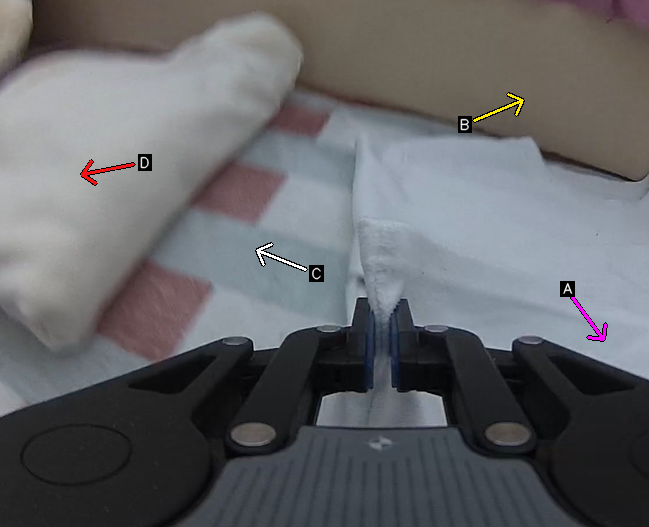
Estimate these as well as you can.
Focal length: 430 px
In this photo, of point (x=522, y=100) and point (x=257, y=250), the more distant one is point (x=522, y=100).
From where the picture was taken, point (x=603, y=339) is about 24.5 cm away.
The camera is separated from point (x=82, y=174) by 23.9 cm.
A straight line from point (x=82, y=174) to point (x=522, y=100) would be 42.5 cm long.
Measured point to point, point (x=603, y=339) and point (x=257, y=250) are 24.9 cm apart.
